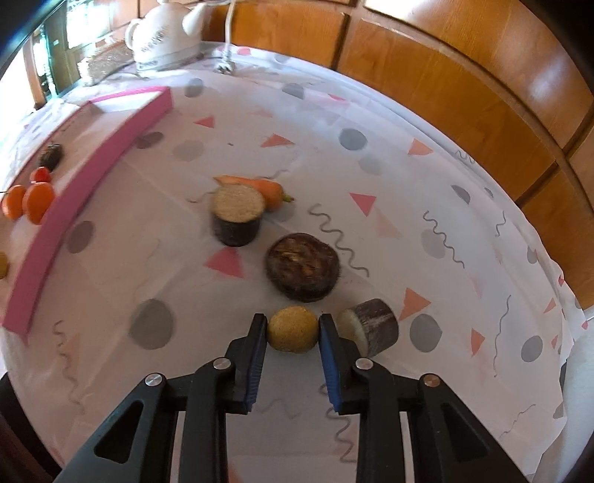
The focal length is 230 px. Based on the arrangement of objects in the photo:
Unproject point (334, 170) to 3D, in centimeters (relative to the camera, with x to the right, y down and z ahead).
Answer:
(4.0, -8.4, 20.1)

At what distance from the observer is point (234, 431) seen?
0.098m

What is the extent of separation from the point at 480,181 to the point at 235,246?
1.165 ft

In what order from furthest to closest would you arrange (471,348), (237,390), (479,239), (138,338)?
(479,239) → (471,348) → (138,338) → (237,390)

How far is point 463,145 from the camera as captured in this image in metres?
0.248

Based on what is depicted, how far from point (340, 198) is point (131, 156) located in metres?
0.207

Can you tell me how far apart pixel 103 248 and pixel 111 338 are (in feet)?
0.225

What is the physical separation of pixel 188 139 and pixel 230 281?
0.513 feet

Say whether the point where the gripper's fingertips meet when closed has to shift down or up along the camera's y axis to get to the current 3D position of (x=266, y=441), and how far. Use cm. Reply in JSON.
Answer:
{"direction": "down", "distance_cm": 6.6}

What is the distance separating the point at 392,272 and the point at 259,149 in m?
0.161

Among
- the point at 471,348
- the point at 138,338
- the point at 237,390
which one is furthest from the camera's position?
the point at 471,348

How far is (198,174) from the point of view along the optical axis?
0.563ft

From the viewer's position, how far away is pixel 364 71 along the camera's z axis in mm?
259

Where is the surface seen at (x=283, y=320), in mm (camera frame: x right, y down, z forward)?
(-4, 30, 112)

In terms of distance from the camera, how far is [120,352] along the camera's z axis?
10.2cm

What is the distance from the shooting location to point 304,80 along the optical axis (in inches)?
10.76

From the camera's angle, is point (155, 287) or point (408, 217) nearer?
point (155, 287)

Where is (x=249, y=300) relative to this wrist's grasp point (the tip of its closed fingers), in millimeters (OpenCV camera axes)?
(-27, -12, 6)

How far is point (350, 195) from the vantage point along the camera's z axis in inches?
7.50

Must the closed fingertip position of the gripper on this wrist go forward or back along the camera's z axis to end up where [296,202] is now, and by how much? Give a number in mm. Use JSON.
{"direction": "forward", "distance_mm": 48}

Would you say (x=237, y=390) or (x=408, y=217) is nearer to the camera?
(x=237, y=390)

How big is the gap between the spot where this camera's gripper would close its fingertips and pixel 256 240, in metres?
0.061

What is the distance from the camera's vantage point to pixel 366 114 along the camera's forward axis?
210 mm

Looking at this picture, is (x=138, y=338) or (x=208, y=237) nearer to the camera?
(x=138, y=338)

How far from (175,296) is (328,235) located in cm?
11.6

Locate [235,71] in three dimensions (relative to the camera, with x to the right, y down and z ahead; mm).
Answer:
(-95, -318, 281)

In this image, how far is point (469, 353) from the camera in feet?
0.462
